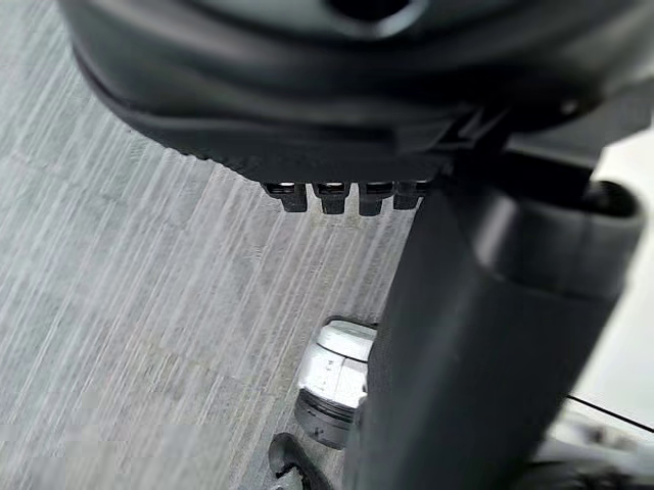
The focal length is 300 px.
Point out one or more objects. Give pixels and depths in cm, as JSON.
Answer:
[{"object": "floor", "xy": [123, 306], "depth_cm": 61.2}]

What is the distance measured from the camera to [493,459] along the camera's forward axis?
0.238ft

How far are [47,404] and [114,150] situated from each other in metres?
0.52

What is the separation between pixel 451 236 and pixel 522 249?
13 mm

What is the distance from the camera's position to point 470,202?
59 mm

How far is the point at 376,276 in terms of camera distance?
2.056 ft

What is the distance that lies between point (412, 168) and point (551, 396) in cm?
5.5

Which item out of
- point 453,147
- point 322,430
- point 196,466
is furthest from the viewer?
point 196,466

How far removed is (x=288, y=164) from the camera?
7.1 centimetres

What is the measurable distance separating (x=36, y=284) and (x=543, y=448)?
84.3 cm

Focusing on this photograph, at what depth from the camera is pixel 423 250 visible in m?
0.07

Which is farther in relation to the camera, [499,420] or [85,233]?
[85,233]

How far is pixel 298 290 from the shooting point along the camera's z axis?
62.3 cm

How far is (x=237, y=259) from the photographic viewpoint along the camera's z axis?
626 millimetres

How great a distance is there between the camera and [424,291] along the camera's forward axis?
2.76 inches

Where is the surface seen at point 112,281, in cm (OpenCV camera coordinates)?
(-45.1, 4.0, 61.5)

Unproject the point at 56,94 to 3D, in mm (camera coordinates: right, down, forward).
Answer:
(-597, -353, 643)
